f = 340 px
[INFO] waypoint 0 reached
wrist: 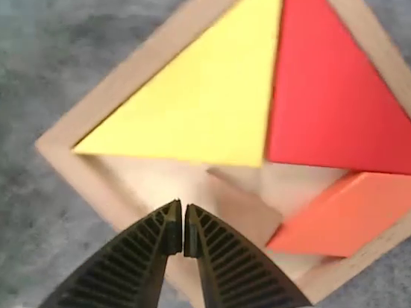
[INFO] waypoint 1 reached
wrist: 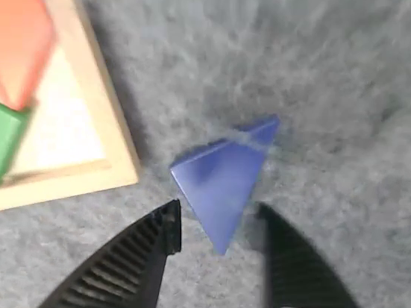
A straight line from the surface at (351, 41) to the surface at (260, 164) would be 5 cm long.
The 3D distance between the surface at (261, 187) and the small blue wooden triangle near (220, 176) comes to 2 cm.
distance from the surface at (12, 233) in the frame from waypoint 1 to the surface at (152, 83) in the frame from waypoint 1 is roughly 10 cm
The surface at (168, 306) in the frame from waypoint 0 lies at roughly 15 cm from the camera.
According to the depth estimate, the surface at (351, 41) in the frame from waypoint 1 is 12 cm from the camera.
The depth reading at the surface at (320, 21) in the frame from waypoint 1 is 11 cm.
